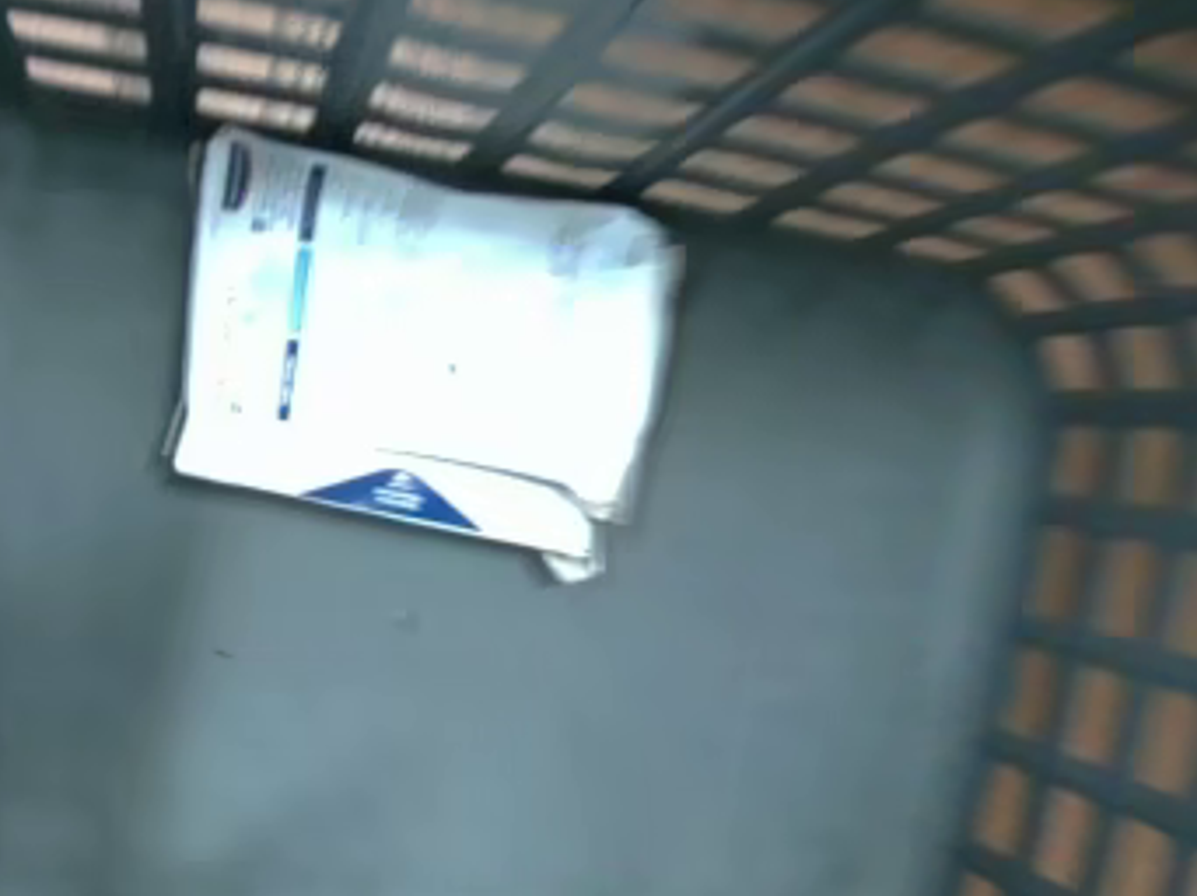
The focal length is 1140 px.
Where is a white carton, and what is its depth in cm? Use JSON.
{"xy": [428, 320], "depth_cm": 27.2}
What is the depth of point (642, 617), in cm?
31.9
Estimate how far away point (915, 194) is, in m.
0.253
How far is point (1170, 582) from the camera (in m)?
0.282
